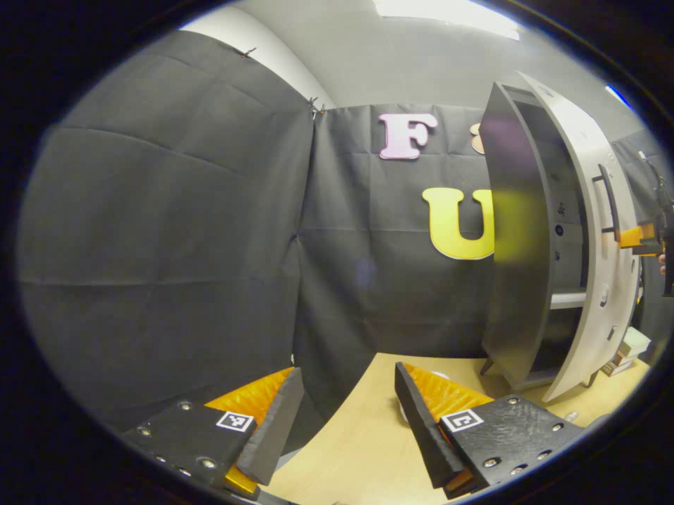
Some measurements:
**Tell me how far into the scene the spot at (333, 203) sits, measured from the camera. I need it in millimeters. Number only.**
967

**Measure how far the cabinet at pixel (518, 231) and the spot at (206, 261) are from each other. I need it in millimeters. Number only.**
860

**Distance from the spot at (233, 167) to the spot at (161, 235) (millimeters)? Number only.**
368

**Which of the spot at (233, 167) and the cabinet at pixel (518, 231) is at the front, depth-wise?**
cabinet at pixel (518, 231)

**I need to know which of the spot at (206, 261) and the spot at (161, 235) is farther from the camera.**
spot at (206, 261)

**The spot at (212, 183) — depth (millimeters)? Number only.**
603

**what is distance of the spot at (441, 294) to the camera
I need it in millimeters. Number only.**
804

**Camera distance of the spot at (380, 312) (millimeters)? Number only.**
885

